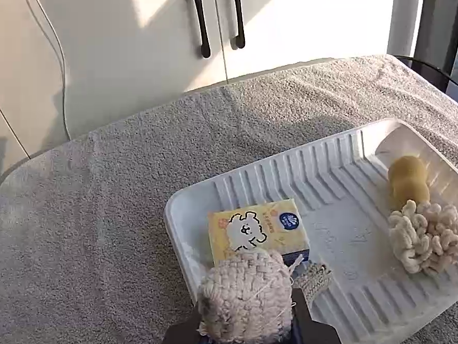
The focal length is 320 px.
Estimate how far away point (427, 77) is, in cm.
45.8
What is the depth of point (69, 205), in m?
0.324
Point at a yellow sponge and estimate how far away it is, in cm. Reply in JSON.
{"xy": [407, 173], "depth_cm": 26.5}
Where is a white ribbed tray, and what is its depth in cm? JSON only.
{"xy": [376, 306], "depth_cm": 23.1}
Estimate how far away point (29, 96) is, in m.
0.386
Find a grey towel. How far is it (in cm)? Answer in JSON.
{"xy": [84, 287], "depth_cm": 26.1}
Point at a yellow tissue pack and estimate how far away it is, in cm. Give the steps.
Pixel: (270, 224)
Edges: (210, 244), (305, 229)
Size in the image = √((305 − 210)² + (244 − 229)²) = 96 px
Actual size ≈ 7.5 cm
Depth = focal length × actual size ÷ size in the image = 320 × 7.5 ÷ 96 = 25.0 cm
